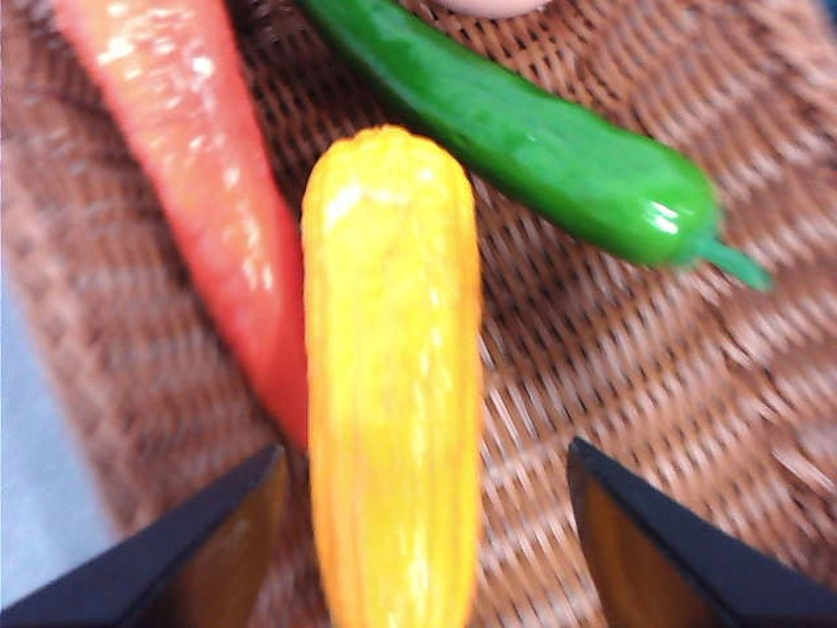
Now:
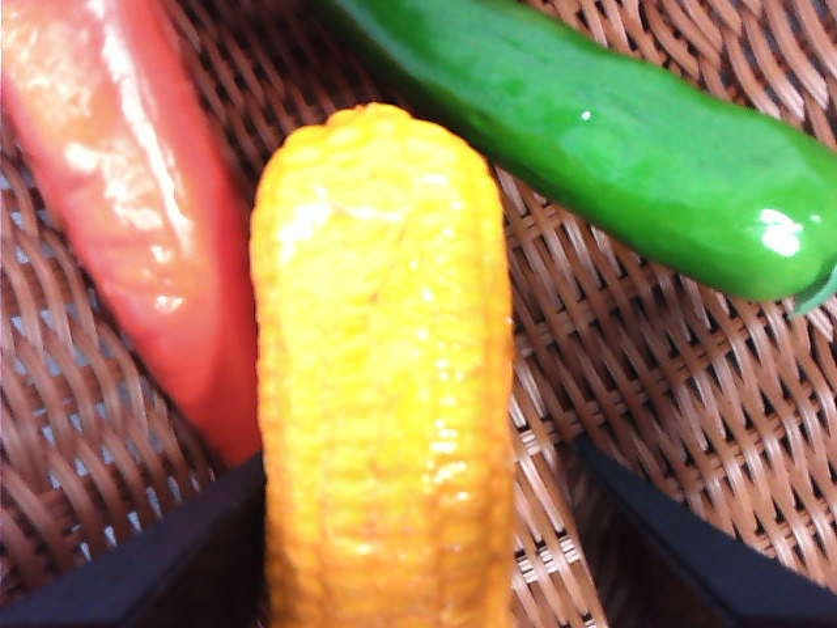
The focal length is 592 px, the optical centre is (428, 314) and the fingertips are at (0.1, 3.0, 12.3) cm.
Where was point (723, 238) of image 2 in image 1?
[624, 222]
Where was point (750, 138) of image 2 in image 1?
[637, 153]
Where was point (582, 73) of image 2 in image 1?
[529, 109]
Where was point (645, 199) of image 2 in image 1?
[571, 195]
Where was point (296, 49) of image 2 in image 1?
[326, 86]
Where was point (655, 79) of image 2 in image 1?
[577, 113]
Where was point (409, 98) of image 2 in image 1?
[409, 123]
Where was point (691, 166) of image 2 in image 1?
[600, 173]
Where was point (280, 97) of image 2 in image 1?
[313, 120]
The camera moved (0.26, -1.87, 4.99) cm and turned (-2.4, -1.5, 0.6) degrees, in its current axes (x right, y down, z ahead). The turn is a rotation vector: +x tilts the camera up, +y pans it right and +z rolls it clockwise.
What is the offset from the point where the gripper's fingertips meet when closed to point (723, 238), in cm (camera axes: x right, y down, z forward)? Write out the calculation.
In image 1: (624, 222)
Lens distortion: small
Without the rotation = (624, 222) rotated by (2.4, 1.5, -0.6) degrees = (642, 193)
Disparity in x = 642 − 723 = -81 px
Pixels from centre = 642 − 428 = 214 px
Depth = (focal length × move right − pixels from centre × move ahead) ÷ disparity = (592 × 0.26 − 214 × 4.99) ÷ (-81) = (153.92 − 1067.86) ÷ (-81) = -913.94 ÷ (-81) = 11.3 cm
Right of the camera = (x − centre x) × depth ÷ focal length = (723 − 428) × 11.3 ÷ 592 = 5.6 cm
Down from the camera = (y − centre y) × depth ÷ focal length = (238 − 314) × 11.3 ÷ 592 = -1.5 cm
Offset = (right, down, depth) − fingertips = (5.6, -1.5, 11.3) − (0.1, 3.0, 12.3) = (5.5, -4.5, -1.0) cm
Would the fingertips close on that exact spot? no
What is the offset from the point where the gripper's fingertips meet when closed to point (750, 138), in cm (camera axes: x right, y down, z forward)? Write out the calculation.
In image 1: (637, 153)
Lens distortion: small
Without the rotation = (637, 153) rotated by (2.4, 1.5, -0.6) degrees = (655, 122)
Disparity in x = 655 − 750 = -95 px
Pixels from centre = 655 − 428 = 227 px
Depth = (focal length × move right − pixels from centre × move ahead) ÷ disparity = (592 × 0.26 − 227 × 4.99) ÷ (-95) = (153.92 − 1132.73) ÷ (-95) = -978.81 ÷ (-95) = 10.3 cm
Right of the camera = (x − centre x) × depth ÷ focal length = (750 − 428) × 10.3 ÷ 592 = 5.6 cm
Down from the camera = (y − centre y) × depth ÷ focal length = (138 − 314) × 10.3 ÷ 592 = -3.1 cm
Offset = (right, down, depth) − fingertips = (5.6, -3.1, 10.3) − (0.1, 3.0, 12.3) = (5.5, -6.1, -2.0) cm
Would the fingertips close on that exact spot? no
